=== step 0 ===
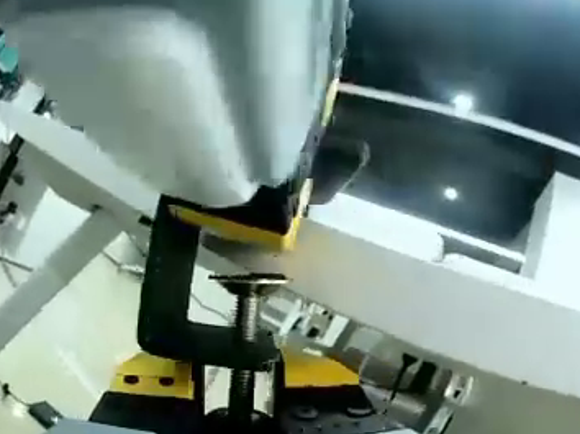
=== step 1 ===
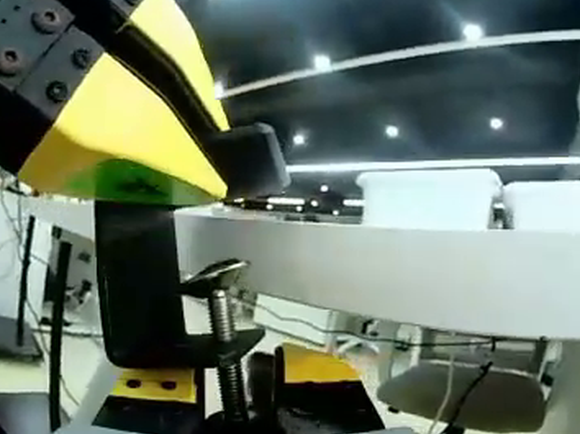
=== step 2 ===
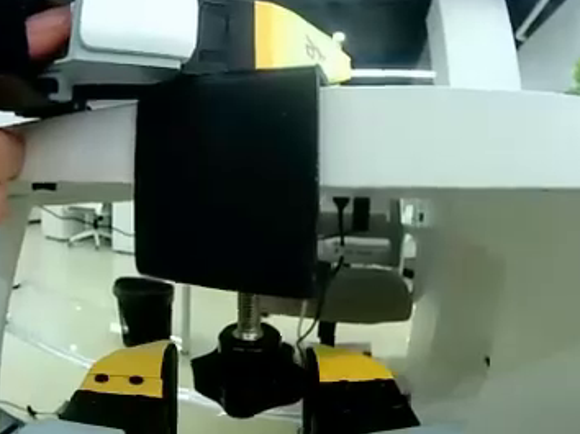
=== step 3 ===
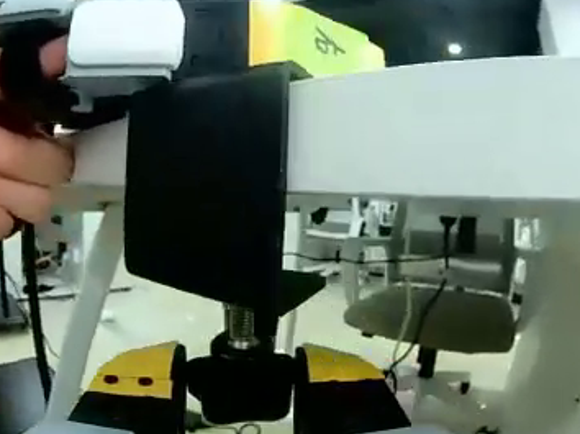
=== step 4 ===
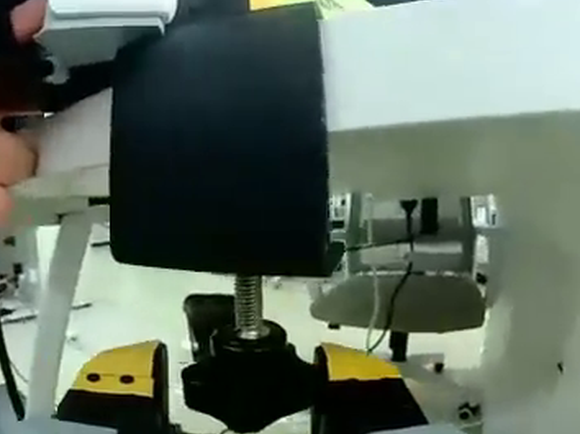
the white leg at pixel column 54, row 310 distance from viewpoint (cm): 51
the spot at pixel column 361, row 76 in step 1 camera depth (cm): 352
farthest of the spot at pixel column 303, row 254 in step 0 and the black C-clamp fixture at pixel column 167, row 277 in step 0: spot at pixel column 303, row 254 in step 0
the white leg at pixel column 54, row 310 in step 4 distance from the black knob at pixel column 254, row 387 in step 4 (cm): 60
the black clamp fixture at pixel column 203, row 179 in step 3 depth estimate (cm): 8
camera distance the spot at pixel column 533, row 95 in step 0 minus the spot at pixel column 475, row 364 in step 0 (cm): 233
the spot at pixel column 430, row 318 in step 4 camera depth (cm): 85
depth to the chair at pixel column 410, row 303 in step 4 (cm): 90
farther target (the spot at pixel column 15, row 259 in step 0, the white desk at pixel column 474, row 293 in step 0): spot at pixel column 15, row 259 in step 0
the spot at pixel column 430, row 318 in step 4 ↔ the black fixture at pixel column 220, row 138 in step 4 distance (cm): 93
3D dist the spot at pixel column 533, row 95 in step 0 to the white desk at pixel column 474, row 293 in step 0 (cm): 336
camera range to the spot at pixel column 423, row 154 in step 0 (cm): 383
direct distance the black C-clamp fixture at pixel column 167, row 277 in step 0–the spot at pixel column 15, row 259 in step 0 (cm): 233
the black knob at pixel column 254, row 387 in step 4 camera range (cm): 9
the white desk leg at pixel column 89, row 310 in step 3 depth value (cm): 57
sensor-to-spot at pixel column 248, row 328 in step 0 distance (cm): 10
